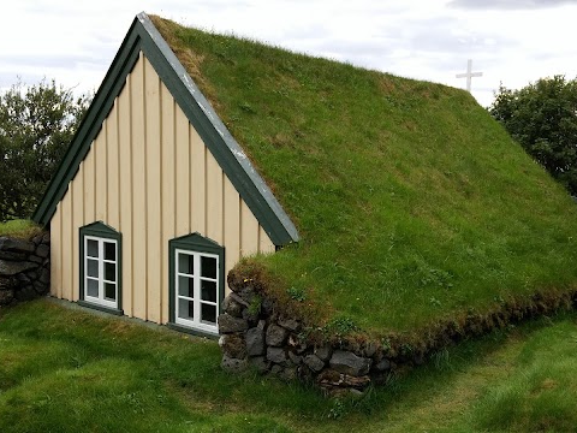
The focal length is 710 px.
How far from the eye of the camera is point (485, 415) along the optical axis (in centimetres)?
1037

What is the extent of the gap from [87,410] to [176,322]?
379cm

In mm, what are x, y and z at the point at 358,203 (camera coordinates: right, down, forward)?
(1466, -263, 14707)

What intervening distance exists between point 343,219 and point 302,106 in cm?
425

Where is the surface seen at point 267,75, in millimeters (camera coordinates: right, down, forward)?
(-513, -3461, 17373)

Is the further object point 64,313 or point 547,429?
point 64,313

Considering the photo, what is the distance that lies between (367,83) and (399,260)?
28.8 feet

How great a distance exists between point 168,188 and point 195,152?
1128 mm

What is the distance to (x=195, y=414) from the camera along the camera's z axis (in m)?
11.2

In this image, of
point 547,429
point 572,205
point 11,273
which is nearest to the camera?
point 547,429

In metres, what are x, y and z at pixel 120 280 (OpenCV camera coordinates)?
(-3.76, 1.44, 16.04)

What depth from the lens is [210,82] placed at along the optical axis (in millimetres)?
15382

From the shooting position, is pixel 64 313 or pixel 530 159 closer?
pixel 64 313

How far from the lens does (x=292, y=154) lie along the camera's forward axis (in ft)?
48.8

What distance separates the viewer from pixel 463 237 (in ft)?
51.5

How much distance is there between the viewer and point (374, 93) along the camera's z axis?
20720 mm

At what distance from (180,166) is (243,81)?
9.91 ft

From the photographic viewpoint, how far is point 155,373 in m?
12.7

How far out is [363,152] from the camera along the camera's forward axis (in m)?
16.9

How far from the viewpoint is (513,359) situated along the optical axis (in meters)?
13.1

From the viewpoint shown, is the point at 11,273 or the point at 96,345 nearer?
the point at 96,345

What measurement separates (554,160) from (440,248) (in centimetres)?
2378

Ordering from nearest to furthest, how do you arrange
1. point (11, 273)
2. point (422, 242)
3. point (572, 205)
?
1. point (422, 242)
2. point (11, 273)
3. point (572, 205)
